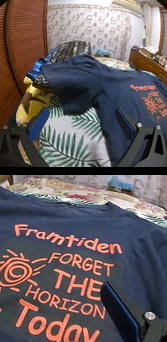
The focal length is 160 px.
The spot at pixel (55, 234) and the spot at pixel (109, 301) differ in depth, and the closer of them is the spot at pixel (109, 301).
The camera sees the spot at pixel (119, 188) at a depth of 184 cm.
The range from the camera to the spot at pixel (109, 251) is 28 cm.
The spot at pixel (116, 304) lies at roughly 10 cm from the camera.
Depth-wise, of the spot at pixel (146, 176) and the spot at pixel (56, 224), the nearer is the spot at pixel (56, 224).
